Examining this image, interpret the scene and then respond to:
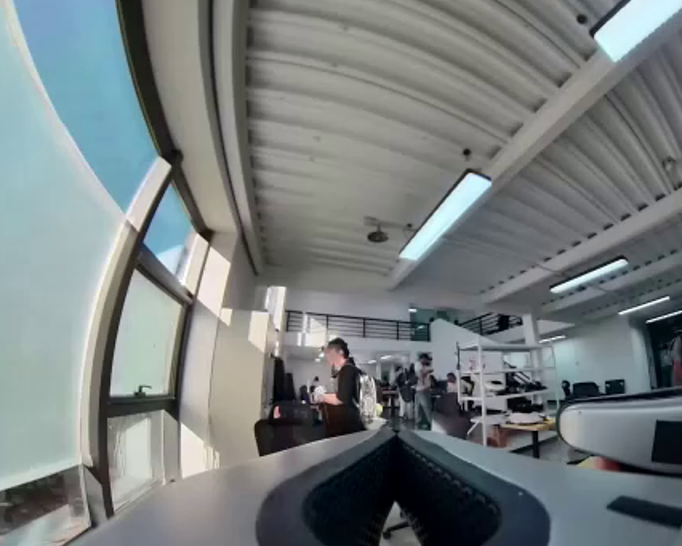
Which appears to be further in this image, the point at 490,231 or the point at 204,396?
the point at 490,231

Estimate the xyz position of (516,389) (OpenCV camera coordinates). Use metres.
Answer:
(2.804, 1.855, 2.940)

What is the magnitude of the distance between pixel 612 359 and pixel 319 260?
5510mm

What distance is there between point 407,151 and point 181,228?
1.81m

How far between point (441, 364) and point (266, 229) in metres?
4.02

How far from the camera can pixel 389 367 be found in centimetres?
463.9

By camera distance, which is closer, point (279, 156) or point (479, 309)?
point (279, 156)

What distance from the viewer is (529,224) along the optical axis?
2035 mm

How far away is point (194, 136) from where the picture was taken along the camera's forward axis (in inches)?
51.08

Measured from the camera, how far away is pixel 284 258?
10.499ft

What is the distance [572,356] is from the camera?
3.35 metres

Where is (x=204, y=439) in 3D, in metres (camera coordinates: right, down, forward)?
(-1.094, 1.188, 1.493)

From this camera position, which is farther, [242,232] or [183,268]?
[242,232]

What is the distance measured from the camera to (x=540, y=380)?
314.8cm

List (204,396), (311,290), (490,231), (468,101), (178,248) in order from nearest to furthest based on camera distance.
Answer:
1. (468,101)
2. (204,396)
3. (178,248)
4. (490,231)
5. (311,290)

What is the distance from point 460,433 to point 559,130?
2198 millimetres

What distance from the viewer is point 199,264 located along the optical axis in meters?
2.02

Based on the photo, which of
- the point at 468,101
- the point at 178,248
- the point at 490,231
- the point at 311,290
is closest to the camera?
the point at 468,101

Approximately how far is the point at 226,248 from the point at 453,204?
1.91 m

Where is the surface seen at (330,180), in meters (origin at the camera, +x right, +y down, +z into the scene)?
(-0.097, -0.751, 1.956)

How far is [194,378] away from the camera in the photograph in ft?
5.51

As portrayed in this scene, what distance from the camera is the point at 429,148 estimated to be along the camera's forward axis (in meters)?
1.56

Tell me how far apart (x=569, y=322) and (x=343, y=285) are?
4197 mm
